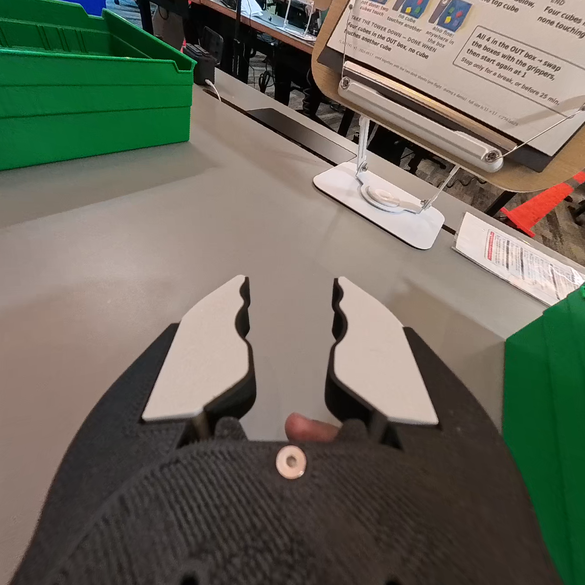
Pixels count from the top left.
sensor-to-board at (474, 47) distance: 25.0 cm
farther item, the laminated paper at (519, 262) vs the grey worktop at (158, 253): the laminated paper
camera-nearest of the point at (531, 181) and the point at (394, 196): the point at (531, 181)
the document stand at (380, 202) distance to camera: 42.2 cm
